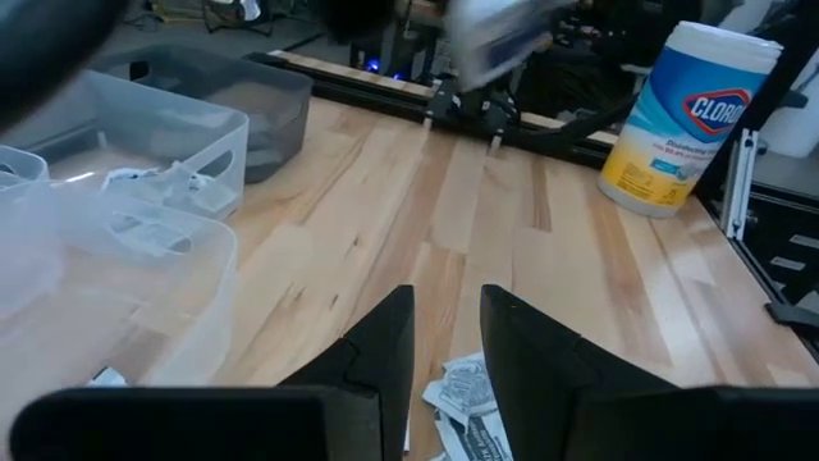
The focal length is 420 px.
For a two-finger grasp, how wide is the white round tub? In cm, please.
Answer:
10.4 centimetres
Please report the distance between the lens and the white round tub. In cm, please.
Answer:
44.9 centimetres
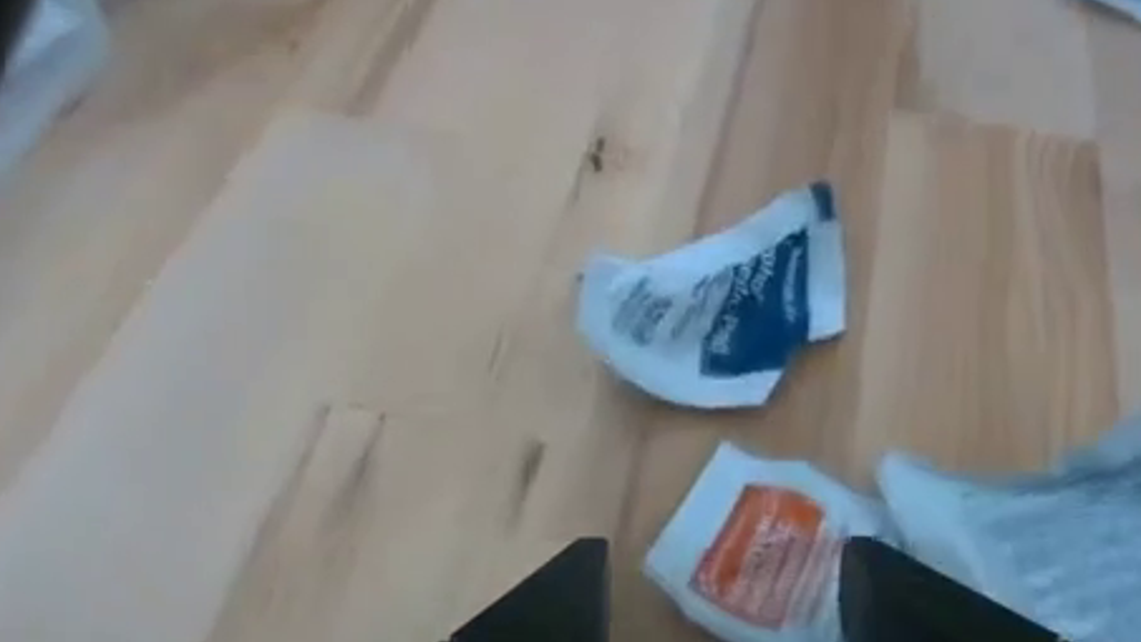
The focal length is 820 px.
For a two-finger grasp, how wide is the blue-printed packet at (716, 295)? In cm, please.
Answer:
4.5 centimetres
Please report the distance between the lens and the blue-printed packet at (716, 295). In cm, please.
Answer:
14.3 centimetres
